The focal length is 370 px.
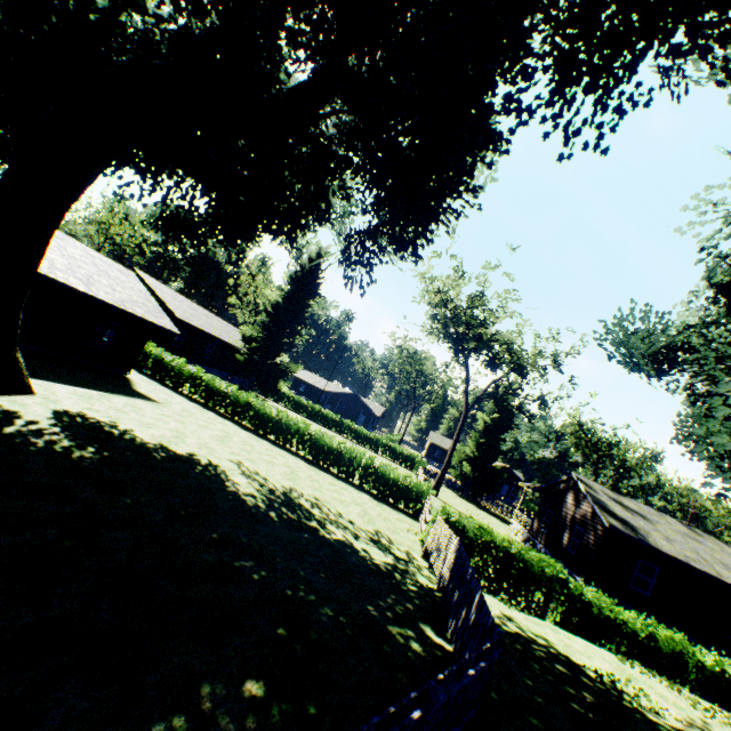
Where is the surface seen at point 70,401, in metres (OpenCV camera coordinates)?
(-10.58, 1.29, 13.09)

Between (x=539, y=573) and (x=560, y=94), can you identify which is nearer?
(x=560, y=94)

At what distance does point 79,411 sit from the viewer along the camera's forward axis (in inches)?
494

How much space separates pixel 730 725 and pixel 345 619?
9.30 m

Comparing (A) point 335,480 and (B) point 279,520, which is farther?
(A) point 335,480

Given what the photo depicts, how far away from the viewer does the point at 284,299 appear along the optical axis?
42.7m

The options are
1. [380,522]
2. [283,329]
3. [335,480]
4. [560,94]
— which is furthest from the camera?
[283,329]

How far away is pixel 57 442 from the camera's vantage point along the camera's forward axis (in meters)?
9.68

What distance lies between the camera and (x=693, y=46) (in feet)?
18.0

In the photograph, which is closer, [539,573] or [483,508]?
[539,573]

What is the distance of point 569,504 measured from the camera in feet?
83.3

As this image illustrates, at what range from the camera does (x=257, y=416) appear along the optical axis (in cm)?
2358

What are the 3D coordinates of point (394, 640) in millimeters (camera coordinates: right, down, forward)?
(496, 4677, 6223)

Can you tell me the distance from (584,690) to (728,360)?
1377 cm

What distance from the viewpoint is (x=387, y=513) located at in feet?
62.5

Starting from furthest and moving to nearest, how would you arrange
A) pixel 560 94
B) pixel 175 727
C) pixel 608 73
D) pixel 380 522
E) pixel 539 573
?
pixel 380 522 > pixel 539 573 > pixel 560 94 > pixel 608 73 > pixel 175 727

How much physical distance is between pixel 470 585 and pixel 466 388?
29.4 m

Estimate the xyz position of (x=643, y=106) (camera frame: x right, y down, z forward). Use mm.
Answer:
(5835, -5427, 7668)

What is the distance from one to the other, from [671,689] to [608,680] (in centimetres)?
293

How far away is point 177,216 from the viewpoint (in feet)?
54.2

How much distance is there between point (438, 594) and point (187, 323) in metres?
32.3

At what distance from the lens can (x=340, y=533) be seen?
13.0 meters

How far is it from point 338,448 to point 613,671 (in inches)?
665
